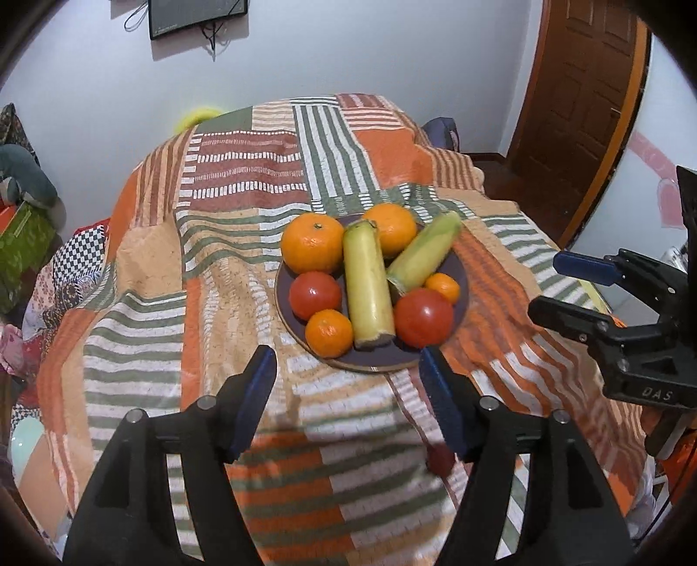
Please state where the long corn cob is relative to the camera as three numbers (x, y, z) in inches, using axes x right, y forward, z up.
[0.6, 8.4, -0.2]
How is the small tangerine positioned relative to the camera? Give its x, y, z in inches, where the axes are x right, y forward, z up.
[-0.6, 7.8, -1.5]
